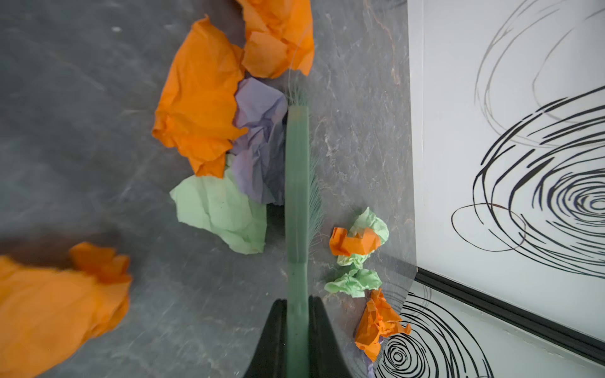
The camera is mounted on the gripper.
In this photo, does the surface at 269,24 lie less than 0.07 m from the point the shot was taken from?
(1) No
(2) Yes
1
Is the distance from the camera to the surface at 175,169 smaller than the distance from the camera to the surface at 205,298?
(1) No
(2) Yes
2
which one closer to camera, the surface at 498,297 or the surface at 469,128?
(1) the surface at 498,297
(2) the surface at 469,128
2
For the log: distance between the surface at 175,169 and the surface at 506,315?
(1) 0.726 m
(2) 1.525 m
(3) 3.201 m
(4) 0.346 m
1
